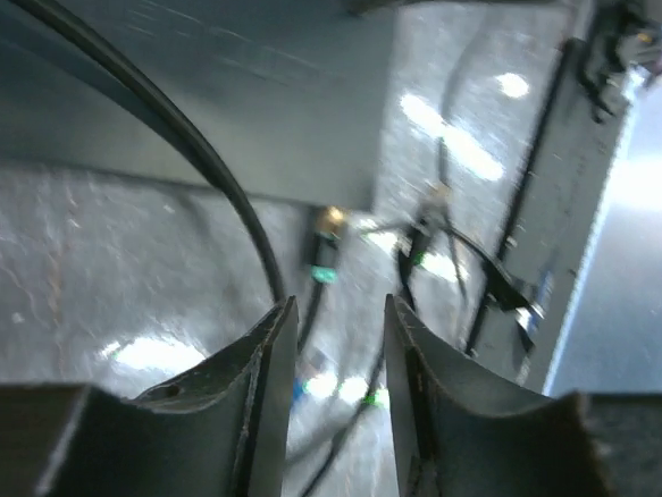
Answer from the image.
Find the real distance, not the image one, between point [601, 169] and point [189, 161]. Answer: About 36.7 cm
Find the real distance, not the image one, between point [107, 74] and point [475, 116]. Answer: About 21.8 cm
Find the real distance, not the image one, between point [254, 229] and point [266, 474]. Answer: About 10.2 cm
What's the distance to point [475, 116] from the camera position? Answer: About 28.2 cm
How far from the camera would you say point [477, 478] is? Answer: About 5.5 cm
